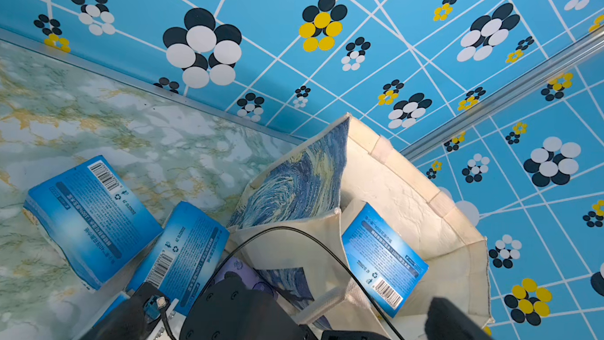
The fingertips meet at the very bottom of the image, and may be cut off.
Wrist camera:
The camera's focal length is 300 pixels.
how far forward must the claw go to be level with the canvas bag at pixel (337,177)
24 cm.
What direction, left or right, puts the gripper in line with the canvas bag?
Right.
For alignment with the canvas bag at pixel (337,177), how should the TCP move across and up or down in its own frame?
Right by 7 cm, down by 11 cm.
